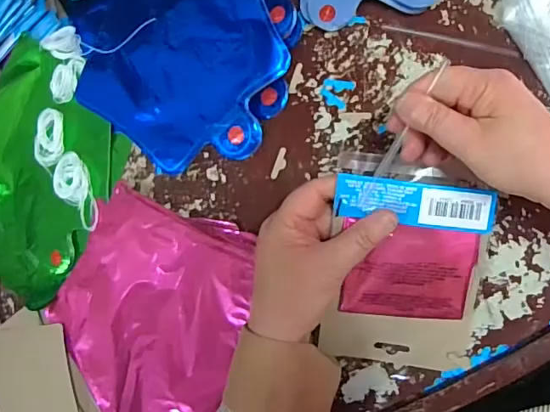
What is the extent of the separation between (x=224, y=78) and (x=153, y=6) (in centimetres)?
12.2

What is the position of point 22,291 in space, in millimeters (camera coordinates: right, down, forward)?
(-290, 105, 545)

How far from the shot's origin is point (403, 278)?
0.373 metres

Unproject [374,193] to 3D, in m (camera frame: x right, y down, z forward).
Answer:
(0.068, -0.008, 0.358)

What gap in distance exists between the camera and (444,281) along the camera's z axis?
1.206ft

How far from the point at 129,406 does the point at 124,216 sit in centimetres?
18.2

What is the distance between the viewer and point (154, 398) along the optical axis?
452mm

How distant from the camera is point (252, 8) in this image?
450 millimetres

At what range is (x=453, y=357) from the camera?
0.381m

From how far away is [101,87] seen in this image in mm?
521

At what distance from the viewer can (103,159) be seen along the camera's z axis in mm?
517

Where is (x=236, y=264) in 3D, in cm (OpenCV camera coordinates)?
(-3.2, 4.9, 43.9)

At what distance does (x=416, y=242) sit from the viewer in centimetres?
36.3

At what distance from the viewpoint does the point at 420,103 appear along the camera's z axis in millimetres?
314
